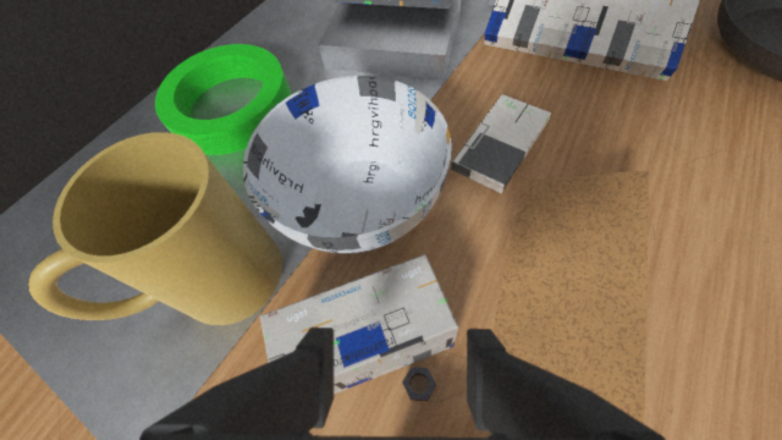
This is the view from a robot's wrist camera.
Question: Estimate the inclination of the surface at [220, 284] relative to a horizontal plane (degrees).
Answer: 90°

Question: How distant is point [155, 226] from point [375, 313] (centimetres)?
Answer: 14.5 centimetres

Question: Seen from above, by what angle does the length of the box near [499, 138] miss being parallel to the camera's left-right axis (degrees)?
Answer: 55°

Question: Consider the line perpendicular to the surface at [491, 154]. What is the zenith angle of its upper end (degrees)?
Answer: 0°

